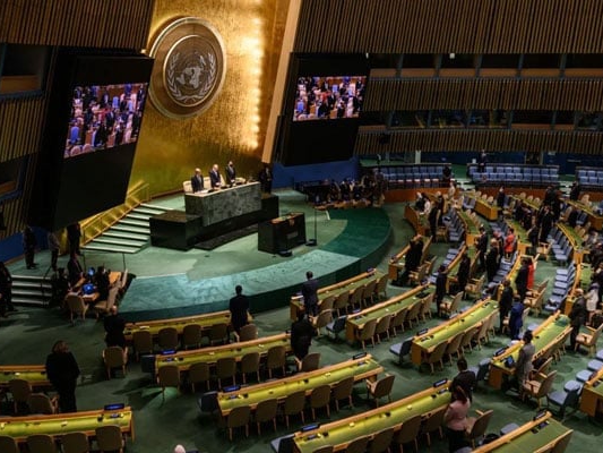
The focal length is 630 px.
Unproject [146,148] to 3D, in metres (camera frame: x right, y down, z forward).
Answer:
(-4.94, -2.48, 20.37)

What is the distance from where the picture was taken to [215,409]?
9.85 m

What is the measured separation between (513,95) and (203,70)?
12.2m

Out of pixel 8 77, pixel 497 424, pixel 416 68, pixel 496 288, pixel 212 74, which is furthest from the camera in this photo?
pixel 416 68

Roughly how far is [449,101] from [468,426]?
18295 millimetres

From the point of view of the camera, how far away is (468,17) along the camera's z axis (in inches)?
904

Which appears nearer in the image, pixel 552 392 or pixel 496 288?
pixel 552 392

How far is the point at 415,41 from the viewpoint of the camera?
23263 mm

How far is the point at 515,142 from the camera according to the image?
2594cm

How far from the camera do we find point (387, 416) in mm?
9205

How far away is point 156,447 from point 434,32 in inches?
735

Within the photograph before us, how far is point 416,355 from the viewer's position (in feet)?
38.5

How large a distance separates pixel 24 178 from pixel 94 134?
1.75 meters

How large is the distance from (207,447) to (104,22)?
9.00 meters

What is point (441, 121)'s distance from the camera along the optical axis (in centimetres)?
2661

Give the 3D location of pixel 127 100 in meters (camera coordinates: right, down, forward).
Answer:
(-4.12, -2.99, 15.10)

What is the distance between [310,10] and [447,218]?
8700mm

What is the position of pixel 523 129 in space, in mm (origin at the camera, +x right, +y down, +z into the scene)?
(9202, -4015, 25789)

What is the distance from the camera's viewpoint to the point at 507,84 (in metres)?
24.5

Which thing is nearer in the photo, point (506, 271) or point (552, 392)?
point (552, 392)

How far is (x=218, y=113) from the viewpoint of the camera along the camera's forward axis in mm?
22158

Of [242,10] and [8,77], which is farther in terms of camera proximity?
[242,10]

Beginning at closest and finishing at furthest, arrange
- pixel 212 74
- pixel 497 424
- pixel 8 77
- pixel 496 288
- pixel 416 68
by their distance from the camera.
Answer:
pixel 497 424, pixel 8 77, pixel 496 288, pixel 212 74, pixel 416 68
